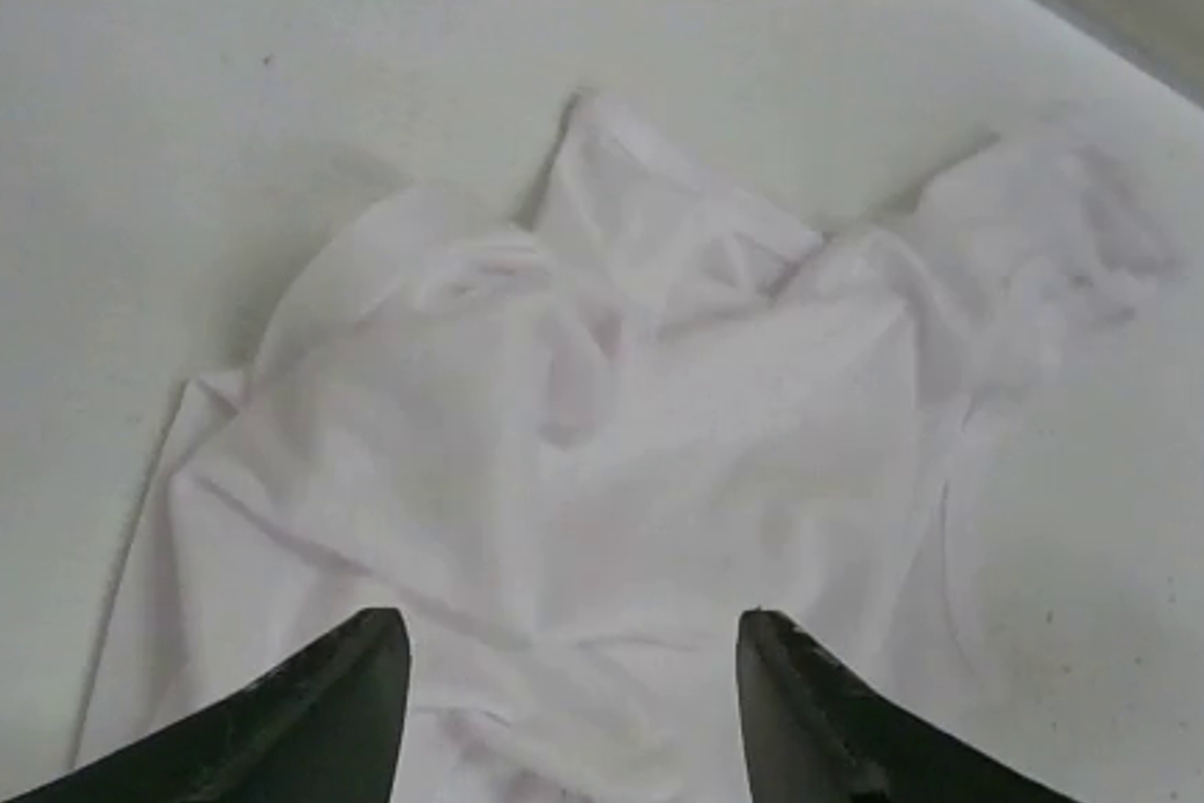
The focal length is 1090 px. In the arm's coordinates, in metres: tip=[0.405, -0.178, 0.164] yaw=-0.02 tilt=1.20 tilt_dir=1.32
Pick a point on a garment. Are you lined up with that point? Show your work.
Garment: at (642, 416)
Going straight down, the gripper lands at: (284, 706)
Gap right in the picture ≈ 0.100 m
Gap up in the picture ≈ 0.091 m
Picture right, in the arm's axes = (cos(yaw), sin(yaw)) = (cos(-0.02), sin(-0.02)) = (1.000, -0.020)
Picture up, in the arm's axes = (-sin(yaw), cos(yaw)) = (0.020, 1.000)
Move = gap right × picture right + gap up × picture up = 0.100 × (1.000, -0.020) + 0.091 × (0.020, 1.000) = (0.102, 0.089) m
New position = tip + move = (0.405, -0.178) + (0.102, 0.089) = (0.507, -0.089) m
Length of the move = √(0.102² + 0.089²) = 0.135 m
Lined up (within 0.02 m)? 0.135 ≥ 0.02, so no
